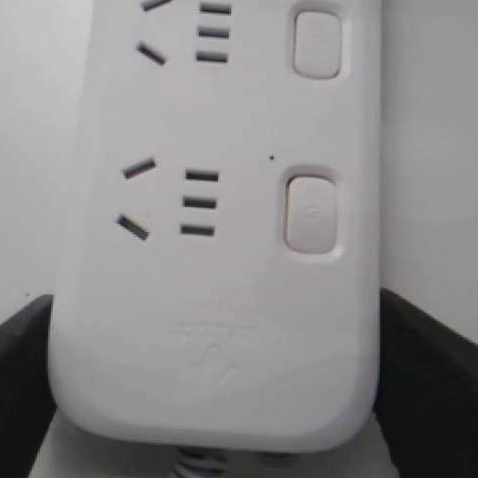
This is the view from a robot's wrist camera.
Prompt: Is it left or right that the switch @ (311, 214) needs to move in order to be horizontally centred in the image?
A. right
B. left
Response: B

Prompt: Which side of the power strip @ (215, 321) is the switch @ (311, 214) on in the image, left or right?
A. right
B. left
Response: A

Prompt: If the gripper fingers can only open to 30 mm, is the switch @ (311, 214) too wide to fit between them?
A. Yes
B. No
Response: B

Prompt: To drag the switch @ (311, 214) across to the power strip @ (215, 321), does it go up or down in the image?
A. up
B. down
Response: B

